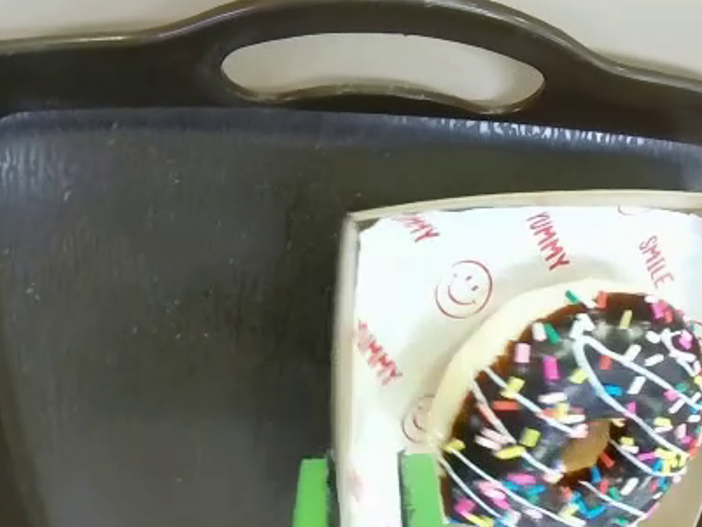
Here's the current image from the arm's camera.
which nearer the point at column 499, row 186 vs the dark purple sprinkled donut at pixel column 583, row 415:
The dark purple sprinkled donut at pixel column 583, row 415
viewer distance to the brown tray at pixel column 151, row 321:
19.1 centimetres
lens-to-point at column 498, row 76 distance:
17.7 centimetres
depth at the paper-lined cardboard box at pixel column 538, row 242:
16.0 centimetres
